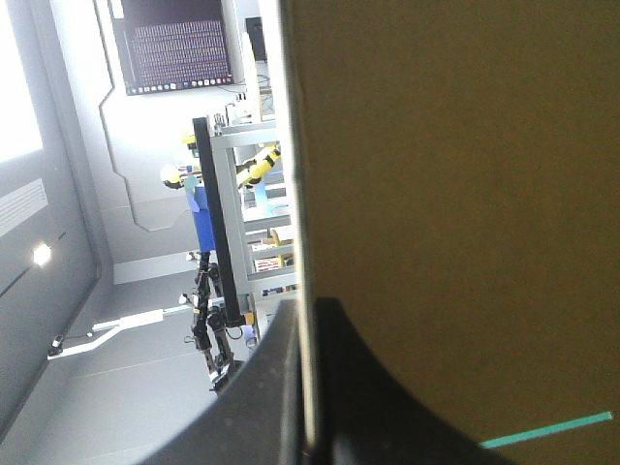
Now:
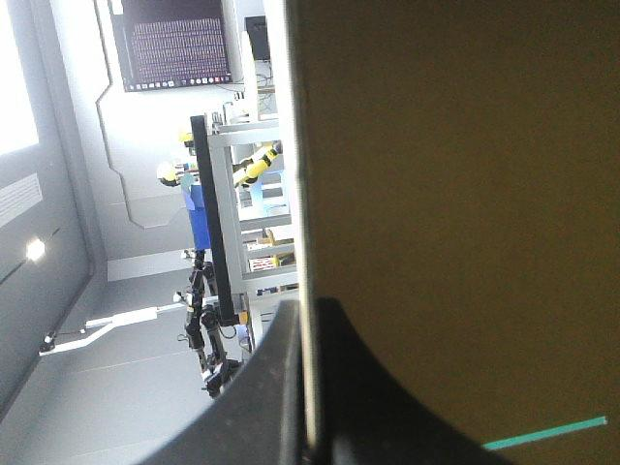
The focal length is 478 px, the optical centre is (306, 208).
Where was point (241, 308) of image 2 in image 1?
[247, 309]
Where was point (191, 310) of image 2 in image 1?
[197, 312]
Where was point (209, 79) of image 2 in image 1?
[211, 81]
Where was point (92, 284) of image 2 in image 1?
[99, 287]
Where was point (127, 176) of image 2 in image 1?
[131, 179]
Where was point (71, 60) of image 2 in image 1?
[73, 65]
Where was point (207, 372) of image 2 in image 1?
[215, 373]
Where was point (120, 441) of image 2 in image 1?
[130, 443]
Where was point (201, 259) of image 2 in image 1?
[206, 260]
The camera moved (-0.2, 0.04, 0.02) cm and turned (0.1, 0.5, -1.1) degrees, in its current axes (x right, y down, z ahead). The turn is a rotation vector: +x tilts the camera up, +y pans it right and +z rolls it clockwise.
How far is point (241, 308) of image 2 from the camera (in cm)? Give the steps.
Match in image 1: (247, 309)
Lens distortion: small
Without the rotation = (247, 309) rotated by (-0.1, -0.5, 1.1) degrees = (241, 309)
Disparity in y = 309 − 308 = 1 px, too small to triangulate
Depth ≈ 211.6 cm
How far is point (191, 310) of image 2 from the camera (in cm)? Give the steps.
Match in image 1: (197, 312)
Lens distortion: small
Without the rotation = (197, 312) rotated by (-0.1, -0.5, 1.1) degrees = (191, 311)
Disparity in y = 311 − 310 = 1 px, too small to triangulate
Depth ≈ 210.8 cm
